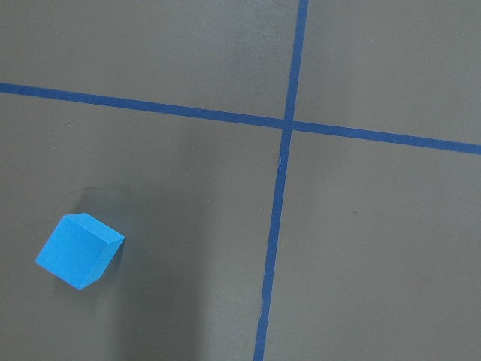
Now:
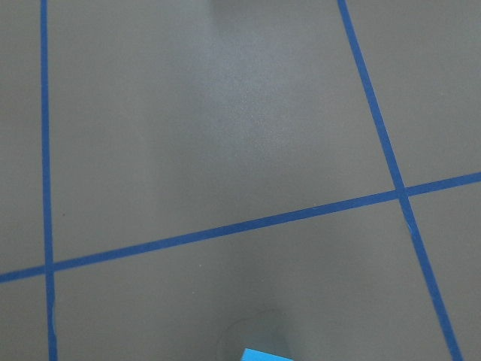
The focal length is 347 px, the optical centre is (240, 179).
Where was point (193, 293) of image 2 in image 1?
[53, 149]
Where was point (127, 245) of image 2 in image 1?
[2, 80]
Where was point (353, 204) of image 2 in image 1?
[237, 119]
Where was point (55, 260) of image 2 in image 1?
out of view
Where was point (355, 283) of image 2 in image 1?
[209, 190]
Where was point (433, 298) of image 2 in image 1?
[272, 226]
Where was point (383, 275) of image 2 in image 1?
[237, 192]
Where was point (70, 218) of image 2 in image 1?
out of view
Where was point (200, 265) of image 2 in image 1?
[69, 124]
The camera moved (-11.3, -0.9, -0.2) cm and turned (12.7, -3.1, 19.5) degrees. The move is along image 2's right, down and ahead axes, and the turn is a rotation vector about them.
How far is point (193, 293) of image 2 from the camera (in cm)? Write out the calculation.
Match in image 1: (53, 149)
Lens distortion: small
Corrected for the turn = (53, 149) rotated by (-12.7, 3.1, -19.5) degrees = (86, 286)
Disparity in x = 86 - 193 = -107 px
Pixels from centre = 86 - 240 = -154 px
Depth = (focal length * move right - pixels from centre * move ahead) / disparity = (347 * (-11.3) - (-154) * (-0.2)) / (-107) = (-3921.1 - 30.8) / (-107) = -3951.9 / (-107) = 36.9 cm
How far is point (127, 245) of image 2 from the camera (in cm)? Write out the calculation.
Match in image 1: (2, 80)
Lens distortion: small
Corrected for the turn = (2, 80) rotated by (-12.7, 3.1, -19.5) degrees = (25, 237)
Disparity in x = 25 - 127 = -102 px
Pixels from centre = 25 - 240 = -215 px
Depth = (focal length * move right - pixels from centre * move ahead) / disparity = (347 * (-11.3) - (-215) * (-0.2)) / (-102) = (-3921.1 - 43) / (-102) = -3964.1 / (-102) = 38.9 cm
